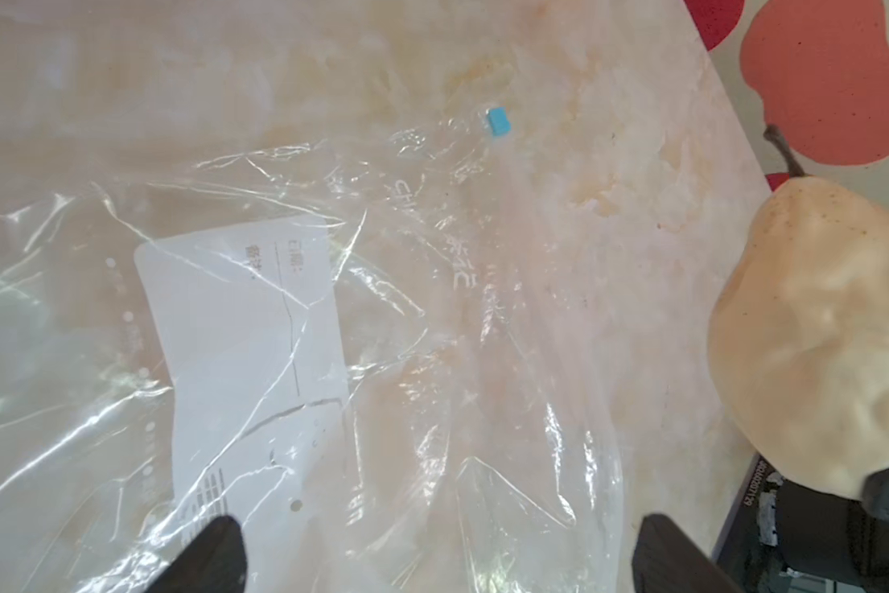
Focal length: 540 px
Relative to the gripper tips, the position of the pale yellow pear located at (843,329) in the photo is higher.
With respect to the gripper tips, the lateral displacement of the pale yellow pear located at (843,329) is 105 mm to the right.
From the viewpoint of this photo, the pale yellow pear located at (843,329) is 142 mm away.
